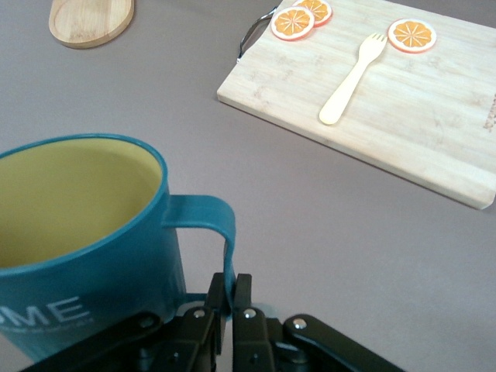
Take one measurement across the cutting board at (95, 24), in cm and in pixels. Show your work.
Physical span: about 13.0 cm
Edges: (49, 24), (128, 24)
Span in the image = 128 - 49 = 79 px
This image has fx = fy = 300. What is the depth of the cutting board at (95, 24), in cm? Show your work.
Depth = focal length * physical span / span in the image = 300 * 13.0 / 79 = 49.4 cm
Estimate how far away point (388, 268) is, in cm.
30.1
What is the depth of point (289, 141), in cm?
36.6
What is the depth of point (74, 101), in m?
0.42
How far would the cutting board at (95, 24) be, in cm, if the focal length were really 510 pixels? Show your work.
Depth = focal length * physical span / span in the image = 510 * 13.0 / 79 = 83.9 cm
